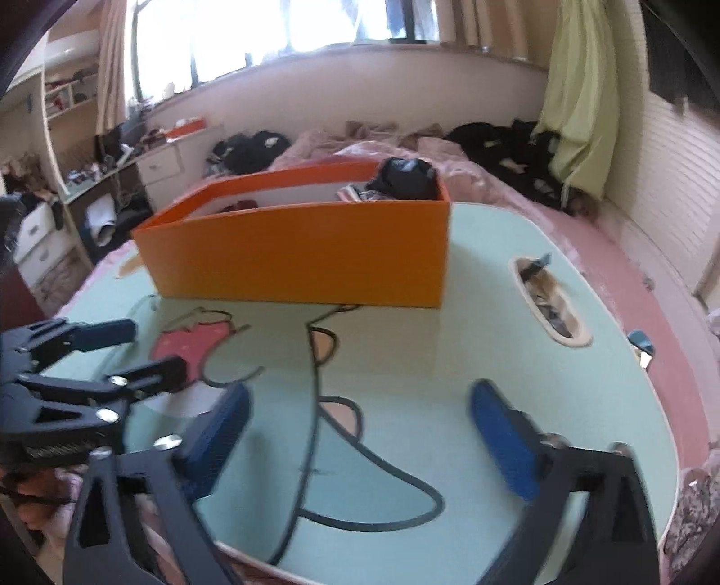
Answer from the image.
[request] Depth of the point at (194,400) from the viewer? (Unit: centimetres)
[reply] It's 13.7 cm away.
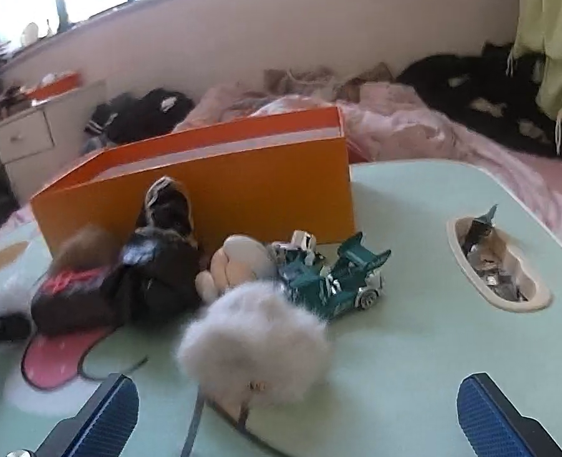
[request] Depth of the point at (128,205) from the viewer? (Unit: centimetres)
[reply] It's 26.2 cm away.
